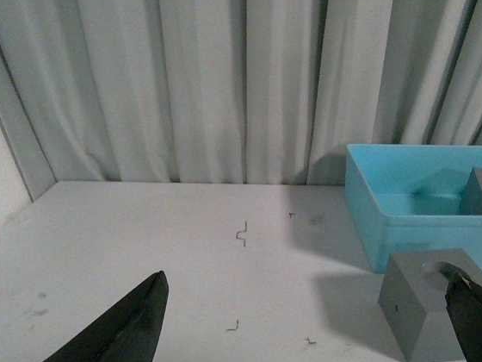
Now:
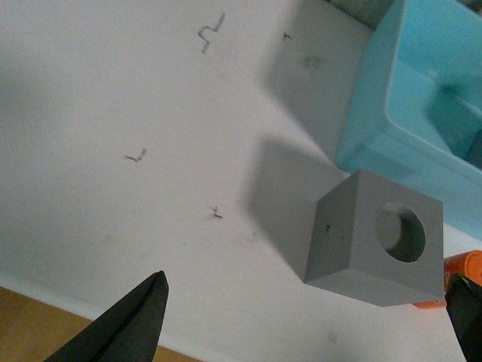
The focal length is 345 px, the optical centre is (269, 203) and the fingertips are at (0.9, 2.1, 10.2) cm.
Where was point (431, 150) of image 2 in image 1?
[430, 219]
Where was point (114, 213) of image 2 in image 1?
out of view
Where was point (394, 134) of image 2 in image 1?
[398, 222]
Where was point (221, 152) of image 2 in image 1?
[290, 300]
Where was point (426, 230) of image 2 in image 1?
[463, 268]
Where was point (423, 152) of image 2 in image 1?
[427, 225]
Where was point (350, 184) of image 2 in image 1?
[390, 266]
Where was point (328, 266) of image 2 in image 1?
[414, 328]
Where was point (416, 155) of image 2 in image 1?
[423, 230]
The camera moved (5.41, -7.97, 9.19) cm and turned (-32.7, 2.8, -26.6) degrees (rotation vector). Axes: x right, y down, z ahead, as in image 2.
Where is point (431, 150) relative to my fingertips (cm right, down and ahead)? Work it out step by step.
Same point in image 1: (430, 219)
Lens distortion: small
Corrected for the turn = (430, 219) rotated by (32.7, -2.8, 26.6) degrees = (444, 92)
Shift in y = 92 - 150 = -58 px
Pixels from centre = 92 - 203 = -111 px
Depth = (focal length * move down - pixels from centre * move ahead) / shift = (345 * (-7.97) - (-111) * 9.19) / (-58) = (-2749.65 - (-1020.09)) / (-58) = -1729.56 / (-58) = 29.8 cm
Right of the camera ≈ 14.2 cm
Down from the camera ≈ -4.6 cm
From the fingertips = (right, down, depth) - fingertips = (14.2, -4.6, 29.8) - (0.9, 2.1, 10.2) = (13.3, -6.7, 19.6) cm
If I closed now, would that point be between the fingertips? no
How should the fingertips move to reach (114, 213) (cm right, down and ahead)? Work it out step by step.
Same point in image 1: out of view, so can't triangulate
Depth ≈ 28.9 cm
Right of the camera = (x - centre x) * depth / focal length = (114 - 269) * 28.9 / 345 = -13.0 cm
Down from the camera = (y - centre y) * depth / focal length = (213 - 203) * 28.9 / 345 = 0.8 cm
From the fingertips = (right, down, depth) - fingertips = (-13.0, 0.8, 28.9) - (0.9, 2.1, 10.2) = (-13.9, -1.3, 18.7) cm
If I closed now, would that point be between the fingertips? no
